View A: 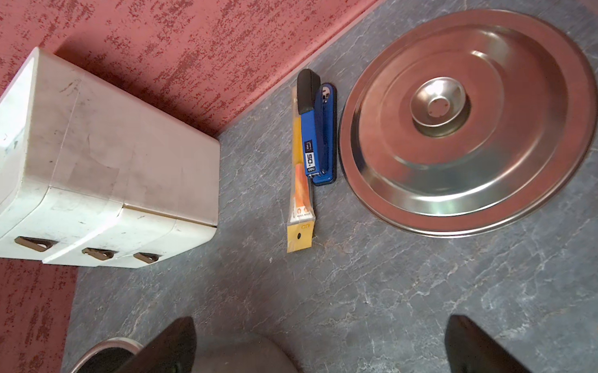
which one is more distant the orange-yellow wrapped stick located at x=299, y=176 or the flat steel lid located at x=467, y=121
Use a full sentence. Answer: Comparing how far the orange-yellow wrapped stick located at x=299, y=176 and the flat steel lid located at x=467, y=121 are from the camera, the farther is the orange-yellow wrapped stick.
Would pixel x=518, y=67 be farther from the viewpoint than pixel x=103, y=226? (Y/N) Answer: N.
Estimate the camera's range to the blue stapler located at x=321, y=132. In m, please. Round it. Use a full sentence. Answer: Relative to the camera, the blue stapler located at x=321, y=132 sits at a depth of 0.37 m.
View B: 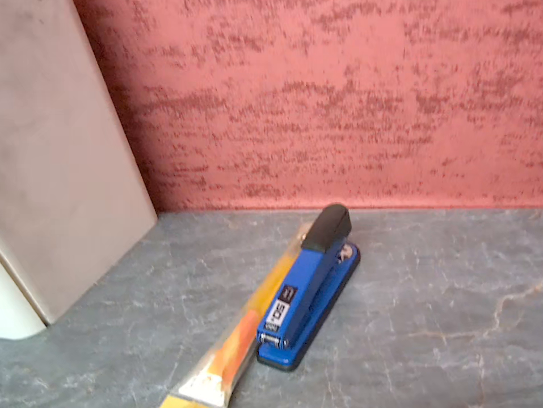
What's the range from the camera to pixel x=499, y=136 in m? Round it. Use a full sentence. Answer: The depth of pixel x=499, y=136 is 0.41 m.
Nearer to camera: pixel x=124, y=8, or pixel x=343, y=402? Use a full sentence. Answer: Comparing pixel x=124, y=8 and pixel x=343, y=402, the smaller distance from the camera belongs to pixel x=343, y=402.
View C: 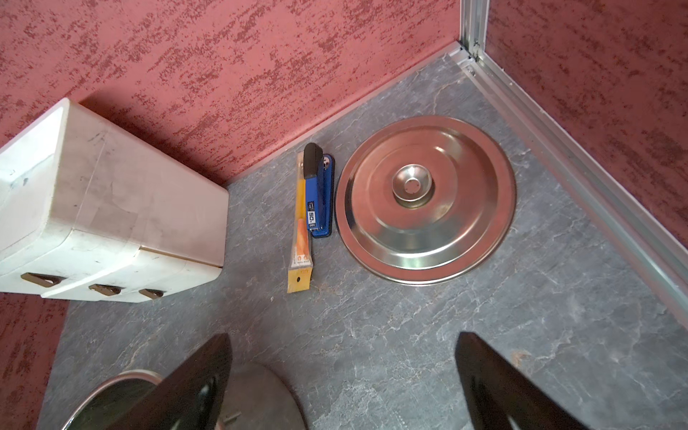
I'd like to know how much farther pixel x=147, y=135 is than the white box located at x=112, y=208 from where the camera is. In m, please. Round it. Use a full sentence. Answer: Relative to the camera, pixel x=147, y=135 is deeper than the white box located at x=112, y=208 by 0.12 m.
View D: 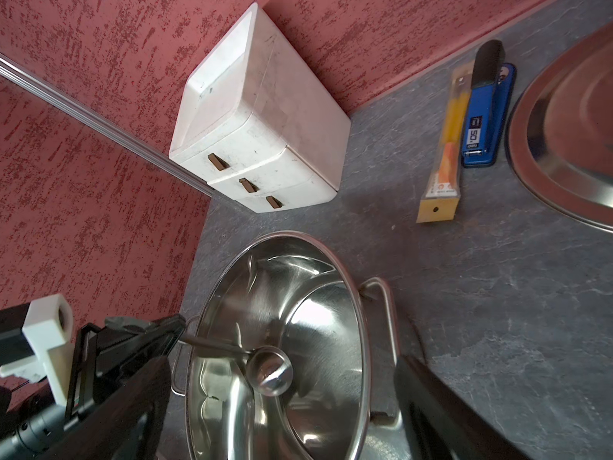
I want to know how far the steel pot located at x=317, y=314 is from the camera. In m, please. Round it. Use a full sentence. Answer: The estimated depth of the steel pot located at x=317, y=314 from the camera is 0.44 m.
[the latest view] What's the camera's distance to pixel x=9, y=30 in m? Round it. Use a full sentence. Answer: The distance between the lens and pixel x=9, y=30 is 0.49 m.
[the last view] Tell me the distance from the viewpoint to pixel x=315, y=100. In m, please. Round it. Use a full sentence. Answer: Pixel x=315, y=100 is at a depth of 0.48 m.
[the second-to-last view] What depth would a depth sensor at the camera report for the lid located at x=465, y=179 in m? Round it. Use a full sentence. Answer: Along the camera's viewing axis, the lid located at x=465, y=179 is 0.34 m out.
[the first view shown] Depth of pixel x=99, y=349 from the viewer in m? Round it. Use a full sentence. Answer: In camera coordinates, pixel x=99, y=349 has a depth of 0.28 m.
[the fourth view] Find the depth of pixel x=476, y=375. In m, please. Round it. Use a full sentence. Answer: The image puts pixel x=476, y=375 at a depth of 0.30 m.
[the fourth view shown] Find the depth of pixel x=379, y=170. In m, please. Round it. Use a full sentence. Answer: Measured from the camera, pixel x=379, y=170 is 0.48 m away.
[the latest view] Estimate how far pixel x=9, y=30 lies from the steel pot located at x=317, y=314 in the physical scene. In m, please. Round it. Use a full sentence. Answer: The actual distance between the steel pot located at x=317, y=314 and pixel x=9, y=30 is close to 0.86 m.
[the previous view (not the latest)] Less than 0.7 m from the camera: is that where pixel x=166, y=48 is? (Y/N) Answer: Y.
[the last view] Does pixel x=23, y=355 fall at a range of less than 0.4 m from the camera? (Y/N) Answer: Y.
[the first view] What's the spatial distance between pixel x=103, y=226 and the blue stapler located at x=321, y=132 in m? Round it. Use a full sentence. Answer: Pixel x=103, y=226 and the blue stapler located at x=321, y=132 are 0.32 m apart.
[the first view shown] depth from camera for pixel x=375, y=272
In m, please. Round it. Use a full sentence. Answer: Pixel x=375, y=272 is at a depth of 0.31 m.
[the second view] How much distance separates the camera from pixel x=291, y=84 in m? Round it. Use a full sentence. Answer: From the lens, pixel x=291, y=84 is about 0.45 m away.
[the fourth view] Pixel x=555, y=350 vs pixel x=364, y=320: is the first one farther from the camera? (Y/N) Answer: Y.
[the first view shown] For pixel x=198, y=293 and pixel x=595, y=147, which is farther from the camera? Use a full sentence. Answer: Between pixel x=198, y=293 and pixel x=595, y=147, the greater distance from the camera belongs to pixel x=198, y=293.
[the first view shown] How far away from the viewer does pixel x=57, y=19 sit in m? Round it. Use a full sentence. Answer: From where the picture was taken, pixel x=57, y=19 is about 0.38 m away.
